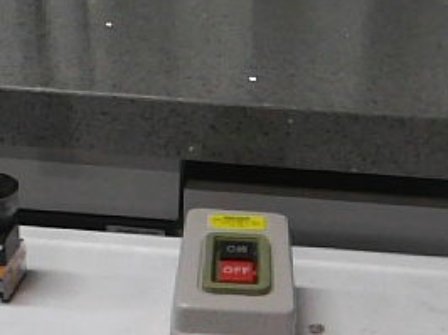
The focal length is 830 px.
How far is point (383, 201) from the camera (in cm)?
52.2
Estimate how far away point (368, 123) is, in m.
0.485
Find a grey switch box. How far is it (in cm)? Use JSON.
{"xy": [234, 302], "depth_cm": 38.2}
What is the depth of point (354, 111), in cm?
48.5
